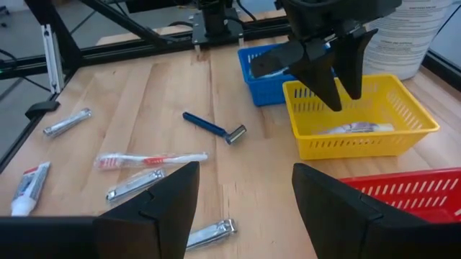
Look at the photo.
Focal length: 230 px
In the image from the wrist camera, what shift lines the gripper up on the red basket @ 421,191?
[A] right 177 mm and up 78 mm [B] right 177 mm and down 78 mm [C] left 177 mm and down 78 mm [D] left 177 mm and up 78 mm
[B]

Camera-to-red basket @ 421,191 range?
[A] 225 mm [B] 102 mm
[A]

